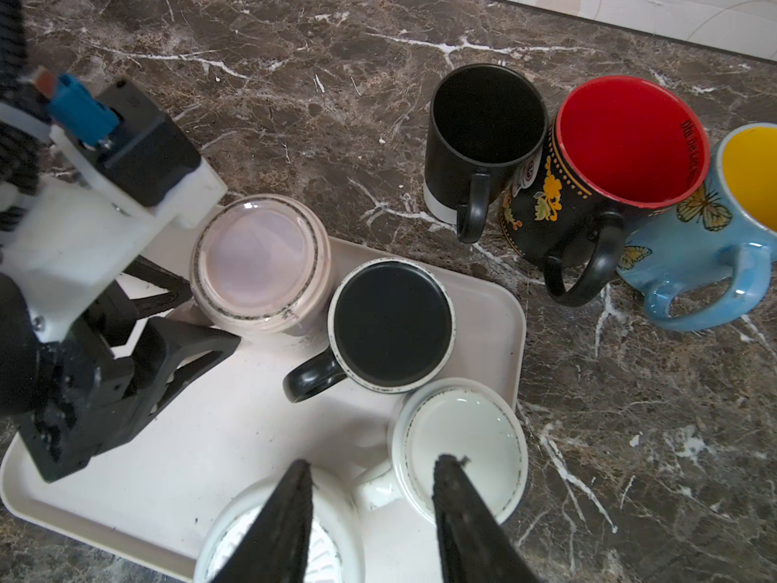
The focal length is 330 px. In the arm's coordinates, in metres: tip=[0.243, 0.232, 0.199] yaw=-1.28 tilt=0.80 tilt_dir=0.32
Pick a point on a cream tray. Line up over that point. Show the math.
Cream tray: pixel (210, 454)
Where the gripper would land: (375, 431)
Gap right in the picture ≈ -0.134 m
Gap up in the picture ≈ -0.016 m
Picture right, in the arm's axes = (cos(yaw), sin(yaw)) = (cos(-1.28), sin(-1.28)) = (0.287, -0.958)
Picture up, in the arm's axes = (-sin(yaw), cos(yaw)) = (0.958, 0.287)
Move = gap right × picture right + gap up × picture up = -0.134 × (0.287, -0.958) + (-0.016) × (0.958, 0.287) = (-0.054, 0.124) m
Target = tip + move = (0.243, 0.232) + (-0.054, 0.124) = (0.189, 0.356) m
Distance to move = √((-0.054)² + 0.124²) = 0.135 m
Lined up to begin with (within 0.02 m)? 0.135 ≥ 0.02, so no
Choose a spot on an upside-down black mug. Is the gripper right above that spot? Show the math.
Upside-down black mug: pixel (392, 325)
Where the gripper would land: (375, 431)
Gap right in the picture ≈ 0.012 m
Gap up in the picture ≈ 0.061 m
Picture right, in the arm's axes = (cos(yaw), sin(yaw)) = (cos(-1.28), sin(-1.28)) = (0.287, -0.958)
Picture up, in the arm's axes = (-sin(yaw), cos(yaw)) = (0.958, 0.287)
Move = gap right × picture right + gap up × picture up = 0.012 × (0.287, -0.958) + 0.061 × (0.958, 0.287) = (0.062, 0.006) m
Target = tip + move = (0.243, 0.232) + (0.062, 0.006) = (0.305, 0.238) m
Distance to move = √(0.062² + 0.006²) = 0.062 m
Lined up (within 0.02 m)? 0.062 ≥ 0.02, so no
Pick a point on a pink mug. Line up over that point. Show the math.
Pink mug: pixel (261, 262)
Where the gripper would land: (375, 431)
Gap right in the picture ≈ -0.065 m
Gap up in the picture ≈ 0.093 m
Picture right, in the arm's axes = (cos(yaw), sin(yaw)) = (cos(-1.28), sin(-1.28)) = (0.287, -0.958)
Picture up, in the arm's axes = (-sin(yaw), cos(yaw)) = (0.958, 0.287)
Move = gap right × picture right + gap up × picture up = -0.065 × (0.287, -0.958) + 0.093 × (0.958, 0.287) = (0.070, 0.089) m
Target = tip + move = (0.243, 0.232) + (0.070, 0.089) = (0.313, 0.321) m
Distance to move = √(0.070² + 0.089²) = 0.113 m
Lined up to begin with (within 0.02 m)? 0.113 ≥ 0.02, so no
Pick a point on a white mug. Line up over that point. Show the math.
White mug: pixel (463, 434)
Where the gripper would land: (375, 431)
Gap right in the picture ≈ 0.053 m
Gap up in the picture ≈ 0.003 m
Picture right, in the arm's axes = (cos(yaw), sin(yaw)) = (cos(-1.28), sin(-1.28)) = (0.287, -0.958)
Picture up, in the arm's axes = (-sin(yaw), cos(yaw)) = (0.958, 0.287)
Move = gap right × picture right + gap up × picture up = 0.053 × (0.287, -0.958) + 0.003 × (0.958, 0.287) = (0.018, -0.050) m
Target = tip + move = (0.243, 0.232) + (0.018, -0.050) = (0.261, 0.182) m
Distance to move = √(0.018² + (-0.050)²) = 0.053 m
Lined up to begin with (within 0.02 m)? 0.053 ≥ 0.02, so no
